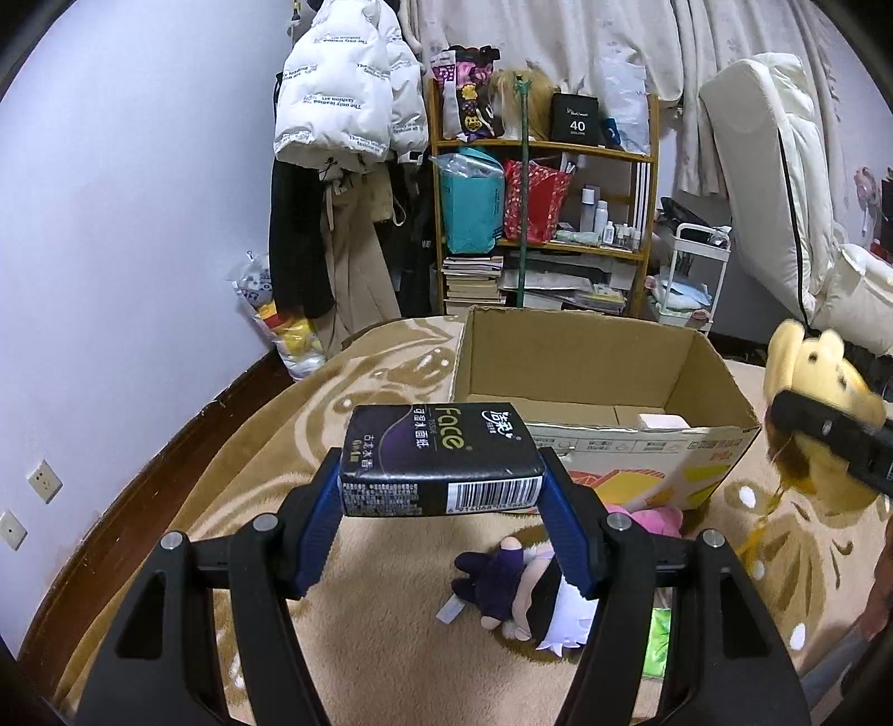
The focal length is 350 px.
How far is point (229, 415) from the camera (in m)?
1.020
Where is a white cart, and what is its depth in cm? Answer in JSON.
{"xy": [691, 278], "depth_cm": 92.6}
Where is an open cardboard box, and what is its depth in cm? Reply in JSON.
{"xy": [613, 436], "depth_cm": 19.0}
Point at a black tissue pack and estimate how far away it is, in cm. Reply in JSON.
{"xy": [442, 458], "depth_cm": 10.3}
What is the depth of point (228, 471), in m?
0.381
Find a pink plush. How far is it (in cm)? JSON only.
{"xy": [652, 516], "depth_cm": 21.0}
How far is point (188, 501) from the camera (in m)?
0.343
